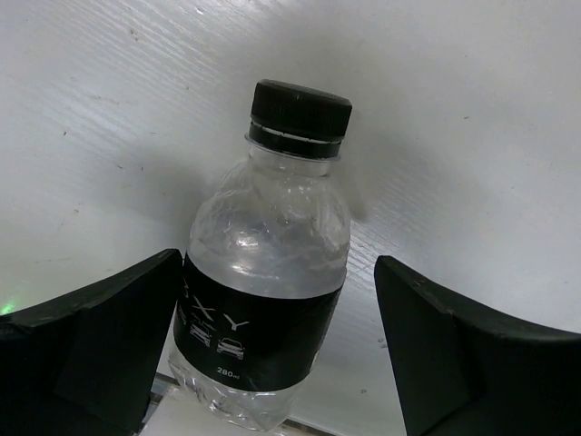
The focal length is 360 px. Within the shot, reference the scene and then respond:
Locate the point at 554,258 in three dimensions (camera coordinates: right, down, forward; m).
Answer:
(0.133, 0.019, 0.178)

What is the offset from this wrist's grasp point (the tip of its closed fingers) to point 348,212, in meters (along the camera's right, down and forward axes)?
(0.032, -0.021, 0.012)

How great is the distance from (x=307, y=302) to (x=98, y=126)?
10.8 cm

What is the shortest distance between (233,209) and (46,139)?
0.298 ft

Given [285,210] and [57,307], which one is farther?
[285,210]

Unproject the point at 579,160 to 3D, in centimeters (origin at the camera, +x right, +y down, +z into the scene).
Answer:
(12.7, -2.7, 15.5)

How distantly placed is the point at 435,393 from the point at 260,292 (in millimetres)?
56

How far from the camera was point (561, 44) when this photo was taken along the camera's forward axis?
0.14 m

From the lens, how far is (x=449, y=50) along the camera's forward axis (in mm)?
134

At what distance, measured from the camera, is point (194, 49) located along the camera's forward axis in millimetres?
132

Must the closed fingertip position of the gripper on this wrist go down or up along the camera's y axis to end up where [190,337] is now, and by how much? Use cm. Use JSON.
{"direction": "down", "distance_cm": 2.5}

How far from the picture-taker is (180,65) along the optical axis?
0.13 metres

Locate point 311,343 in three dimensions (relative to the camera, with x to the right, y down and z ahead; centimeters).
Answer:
(0.8, 4.5, 13.0)

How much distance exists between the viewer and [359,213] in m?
0.16

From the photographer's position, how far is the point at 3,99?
0.451 ft

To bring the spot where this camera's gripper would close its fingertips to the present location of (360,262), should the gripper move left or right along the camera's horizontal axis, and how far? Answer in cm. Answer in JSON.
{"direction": "right", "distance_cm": 4.1}

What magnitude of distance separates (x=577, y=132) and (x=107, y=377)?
0.20 m

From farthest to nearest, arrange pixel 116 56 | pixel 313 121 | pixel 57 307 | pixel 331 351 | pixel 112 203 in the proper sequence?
pixel 331 351 → pixel 112 203 → pixel 116 56 → pixel 313 121 → pixel 57 307

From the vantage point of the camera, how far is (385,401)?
8.72 inches

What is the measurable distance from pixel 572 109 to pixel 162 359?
0.23 m

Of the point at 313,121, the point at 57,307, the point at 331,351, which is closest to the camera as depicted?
the point at 57,307

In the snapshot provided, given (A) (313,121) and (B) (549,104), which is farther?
(B) (549,104)

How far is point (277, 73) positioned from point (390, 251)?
96 millimetres

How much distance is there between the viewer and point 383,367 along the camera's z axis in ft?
0.68

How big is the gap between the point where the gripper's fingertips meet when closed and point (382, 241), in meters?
0.06

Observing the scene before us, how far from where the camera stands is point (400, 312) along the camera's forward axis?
4.53 inches
